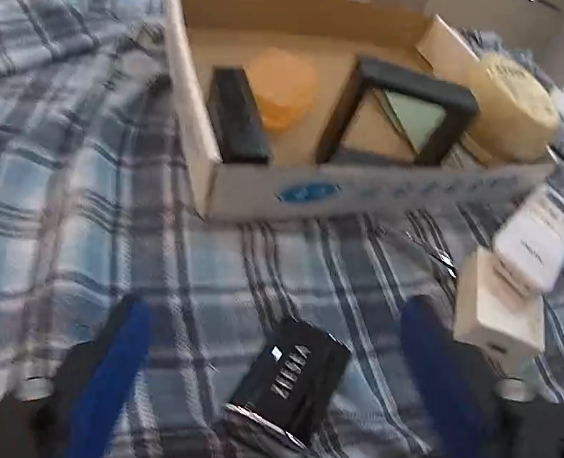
Pixel (x=166, y=158) vs pixel (x=478, y=361): is the first one nearer the camera? Return JSON.
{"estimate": false}

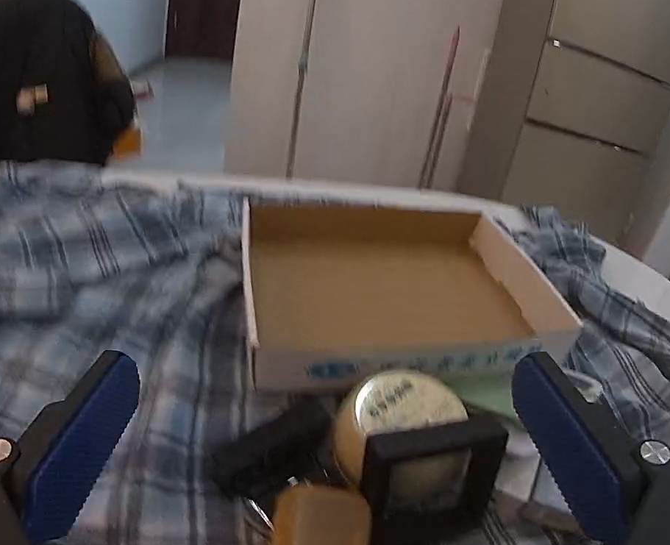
Pixel (x=47, y=178) vs pixel (x=425, y=326): is the first one nearer the camera? Return JSON.
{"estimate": false}

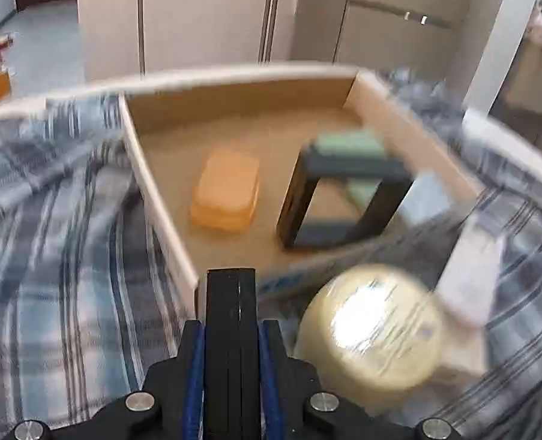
Pixel (x=50, y=81) vs pixel (x=448, y=169): is the first one nearer the camera? Return JSON.
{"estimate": false}

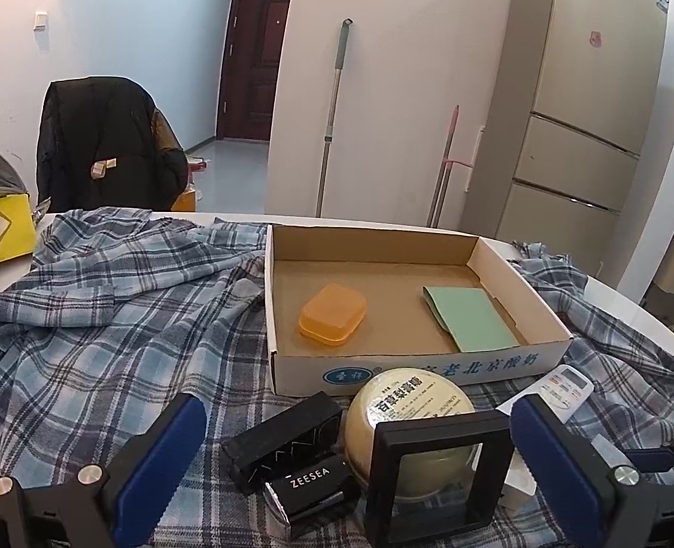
Pixel (x=208, y=92) vs pixel (x=668, y=375): is the first one nearer the camera? Return JSON.
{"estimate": false}

